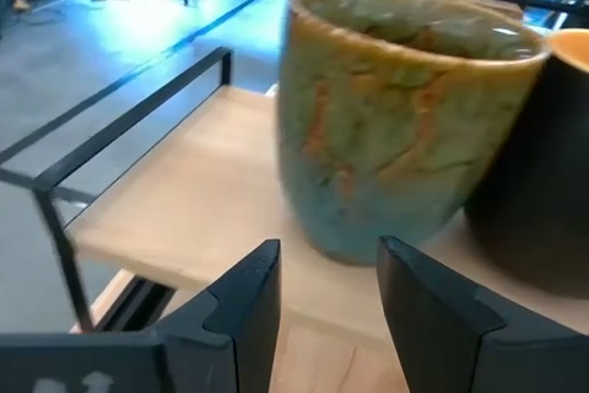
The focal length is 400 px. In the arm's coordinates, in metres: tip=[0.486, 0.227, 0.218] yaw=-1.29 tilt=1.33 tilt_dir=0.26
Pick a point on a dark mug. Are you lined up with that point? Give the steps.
Dark mug: at (572, 208)
Going straight down, the gripper lands at: (302, 383)
Offset right in the image: about 0.101 m
Offset up in the image: about 0.043 m
Image right, in the arm's axes = (cos(yaw), sin(yaw)) = (cos(-1.29), sin(-1.29)) = (0.277, -0.961)
Image up, in the arm's axes = (-sin(yaw), cos(yaw)) = (0.961, 0.277)
Move = offset right * image right + offset up * image up = 0.101 * (0.277, -0.961) + 0.043 * (0.961, 0.277) = (0.069, -0.085) m
New position = tip + move = (0.486, 0.227) + (0.069, -0.085) = (0.555, 0.142) m
Length of the move = sqrt(0.069^2 + (-0.085)^2) = 0.109 m
Lined up (within 0.02 m)? 0.109 >= 0.02, so no
